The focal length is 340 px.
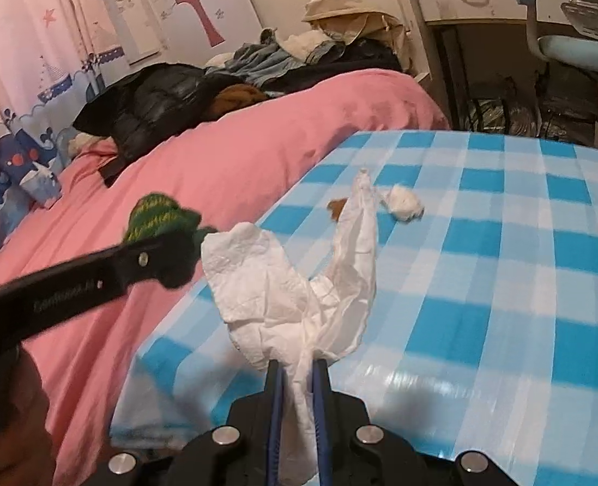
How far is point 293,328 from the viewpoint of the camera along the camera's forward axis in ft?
0.425

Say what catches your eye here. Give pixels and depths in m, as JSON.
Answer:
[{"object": "large white tissue", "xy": [298, 284], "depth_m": 0.136}]

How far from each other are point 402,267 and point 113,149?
47.66 inches

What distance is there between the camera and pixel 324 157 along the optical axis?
0.529 meters

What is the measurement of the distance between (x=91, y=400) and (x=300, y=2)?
140.4 cm

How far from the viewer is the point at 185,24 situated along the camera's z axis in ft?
4.545

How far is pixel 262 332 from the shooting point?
12.8cm

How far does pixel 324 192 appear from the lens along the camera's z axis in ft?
1.421

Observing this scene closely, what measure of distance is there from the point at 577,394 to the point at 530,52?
1682 mm

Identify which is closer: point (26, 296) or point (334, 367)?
point (26, 296)

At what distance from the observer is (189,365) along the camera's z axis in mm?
259

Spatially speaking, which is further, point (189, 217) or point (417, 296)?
point (417, 296)

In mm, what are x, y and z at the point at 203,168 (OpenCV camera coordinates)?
(-156, -126, 526)

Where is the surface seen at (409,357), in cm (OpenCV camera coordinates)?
(7.6, 7.6, 21.0)

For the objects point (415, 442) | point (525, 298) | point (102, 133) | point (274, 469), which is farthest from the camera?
point (102, 133)

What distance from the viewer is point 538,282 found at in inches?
8.52

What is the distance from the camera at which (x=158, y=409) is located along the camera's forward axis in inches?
11.34

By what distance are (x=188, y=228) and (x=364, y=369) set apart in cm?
14.6
